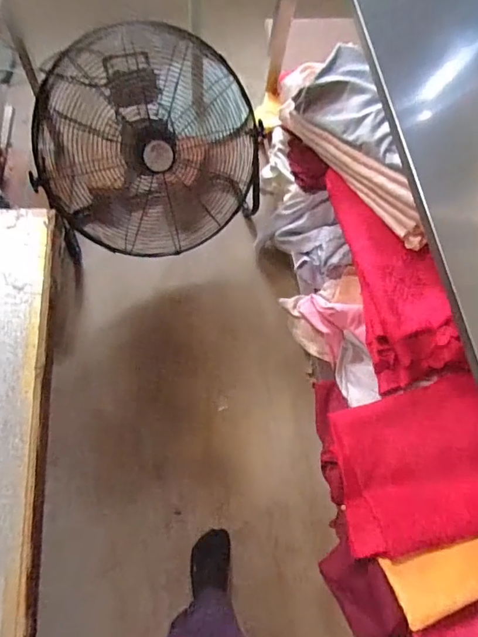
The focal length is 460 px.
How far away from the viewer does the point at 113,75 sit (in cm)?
109.9

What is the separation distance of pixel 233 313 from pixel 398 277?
0.481 metres

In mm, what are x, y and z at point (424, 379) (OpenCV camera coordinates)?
(425, 139, 1047)

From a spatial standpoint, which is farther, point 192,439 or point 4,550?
point 192,439

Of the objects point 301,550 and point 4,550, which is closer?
point 4,550

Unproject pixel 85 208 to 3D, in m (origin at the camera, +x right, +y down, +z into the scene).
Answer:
(-0.463, -0.332, 1.380)

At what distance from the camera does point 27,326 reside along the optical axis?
23.65 inches

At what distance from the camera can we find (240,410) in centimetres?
123.6

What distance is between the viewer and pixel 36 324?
1.975 feet

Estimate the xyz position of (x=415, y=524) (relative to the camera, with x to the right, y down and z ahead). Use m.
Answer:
(0.351, 0.412, 0.911)

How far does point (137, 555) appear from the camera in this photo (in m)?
1.093

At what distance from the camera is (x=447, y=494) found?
913 millimetres

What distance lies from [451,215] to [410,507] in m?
0.811

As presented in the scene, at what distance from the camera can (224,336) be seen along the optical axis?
1.321 m

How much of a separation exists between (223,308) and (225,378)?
21.1cm

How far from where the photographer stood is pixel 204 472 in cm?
117.9

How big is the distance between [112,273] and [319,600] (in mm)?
991

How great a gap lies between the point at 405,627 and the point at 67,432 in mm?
839

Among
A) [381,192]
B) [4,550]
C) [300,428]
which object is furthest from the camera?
[300,428]

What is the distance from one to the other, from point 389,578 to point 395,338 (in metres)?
0.481

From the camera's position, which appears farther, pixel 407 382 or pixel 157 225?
pixel 157 225

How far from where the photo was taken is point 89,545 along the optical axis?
3.522ft

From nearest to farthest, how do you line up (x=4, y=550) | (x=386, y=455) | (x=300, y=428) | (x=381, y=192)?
(x=4, y=550) → (x=386, y=455) → (x=381, y=192) → (x=300, y=428)
